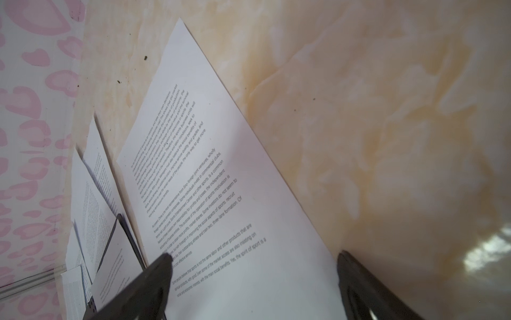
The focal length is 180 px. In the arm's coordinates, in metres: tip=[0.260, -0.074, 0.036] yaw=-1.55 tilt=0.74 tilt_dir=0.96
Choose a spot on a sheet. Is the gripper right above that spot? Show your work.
Sheet: pixel (219, 212)
Spot straight below the gripper: (277, 241)
Gap right in the picture ≈ -0.054 m
Gap up in the picture ≈ 0.008 m
Picture right, in the arm's axes = (cos(yaw), sin(yaw)) = (cos(-1.55), sin(-1.55)) = (0.021, -1.000)
Picture up, in the arm's axes = (-sin(yaw), cos(yaw)) = (1.000, 0.021)
Move = gap right × picture right + gap up × picture up = -0.054 × (0.021, -1.000) + 0.008 × (1.000, 0.021) = (0.007, 0.054) m
Goal = tip + move = (0.260, -0.074) + (0.007, 0.054) = (0.267, -0.020) m
Length of the move = √(0.007² + 0.054²) = 0.054 m
Lined up (within 0.02 m)? 0.054 ≥ 0.02, so no
